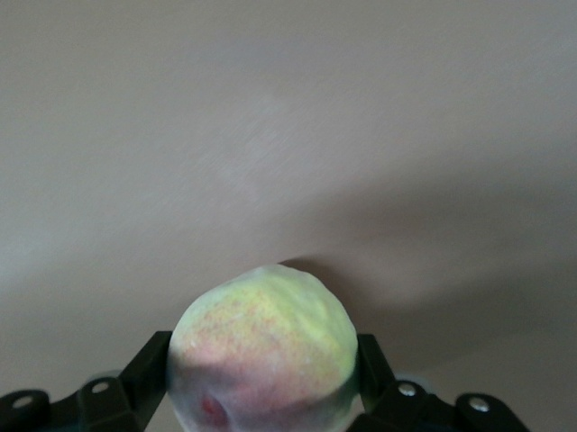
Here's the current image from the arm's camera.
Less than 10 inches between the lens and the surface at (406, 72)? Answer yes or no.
Yes

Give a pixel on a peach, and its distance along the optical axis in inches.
(263, 355), 4.8 inches

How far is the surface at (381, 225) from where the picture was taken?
6.7 inches

